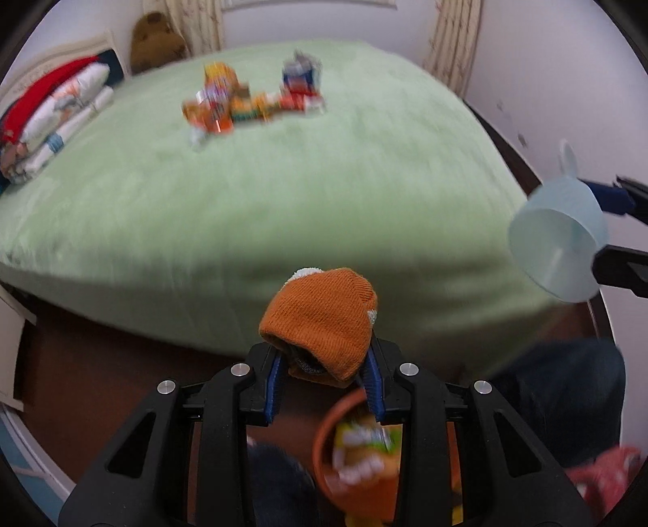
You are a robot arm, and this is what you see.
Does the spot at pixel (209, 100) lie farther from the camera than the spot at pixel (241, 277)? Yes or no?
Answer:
Yes
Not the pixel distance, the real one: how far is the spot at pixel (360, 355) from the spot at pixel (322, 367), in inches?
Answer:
0.7
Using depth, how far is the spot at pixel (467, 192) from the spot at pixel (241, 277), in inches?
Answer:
9.0
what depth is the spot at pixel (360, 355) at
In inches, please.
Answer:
3.3
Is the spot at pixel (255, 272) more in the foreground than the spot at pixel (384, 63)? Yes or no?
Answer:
Yes
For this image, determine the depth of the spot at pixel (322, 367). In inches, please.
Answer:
3.6
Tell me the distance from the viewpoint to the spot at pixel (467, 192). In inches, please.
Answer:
8.5
